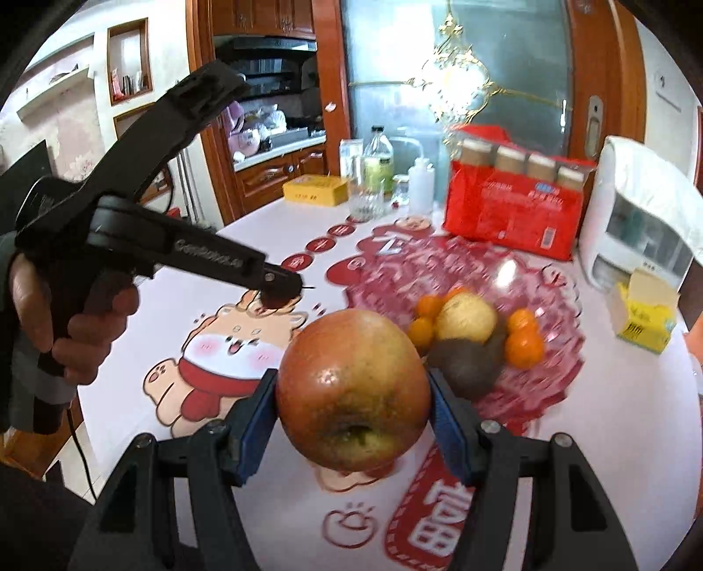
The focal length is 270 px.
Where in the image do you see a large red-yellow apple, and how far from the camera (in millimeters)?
(354, 389), 90 millimeters

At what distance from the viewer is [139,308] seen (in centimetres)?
40.7

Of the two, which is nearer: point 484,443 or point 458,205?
point 484,443

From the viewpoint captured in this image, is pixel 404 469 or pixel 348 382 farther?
pixel 404 469

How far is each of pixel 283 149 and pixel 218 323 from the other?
1.499 metres

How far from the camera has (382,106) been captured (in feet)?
1.942

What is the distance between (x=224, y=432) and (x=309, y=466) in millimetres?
181

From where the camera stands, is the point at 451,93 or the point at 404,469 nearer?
the point at 404,469

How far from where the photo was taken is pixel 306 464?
219 millimetres

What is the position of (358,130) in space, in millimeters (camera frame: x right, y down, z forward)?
(17, -506, 675)

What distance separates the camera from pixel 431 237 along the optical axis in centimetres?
50.9

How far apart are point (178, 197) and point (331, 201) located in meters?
1.219

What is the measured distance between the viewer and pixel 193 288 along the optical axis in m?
0.437

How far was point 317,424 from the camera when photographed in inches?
3.62

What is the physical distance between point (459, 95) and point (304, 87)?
205.9 centimetres

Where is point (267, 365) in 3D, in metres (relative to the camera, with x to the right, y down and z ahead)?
(-0.102, 0.076, 0.308)

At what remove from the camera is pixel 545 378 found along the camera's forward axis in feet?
0.693

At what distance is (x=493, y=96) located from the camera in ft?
1.389
